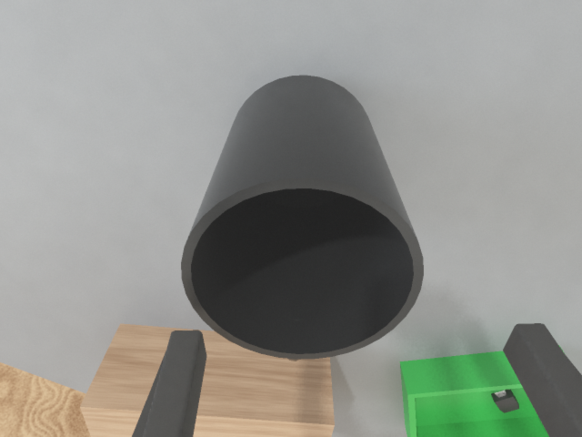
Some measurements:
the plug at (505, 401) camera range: 30.7 centimeters
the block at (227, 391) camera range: 24.8 centimeters
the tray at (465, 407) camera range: 32.7 centimeters
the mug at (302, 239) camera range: 19.5 centimeters
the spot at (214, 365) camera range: 26.2 centimeters
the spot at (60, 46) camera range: 17.9 centimeters
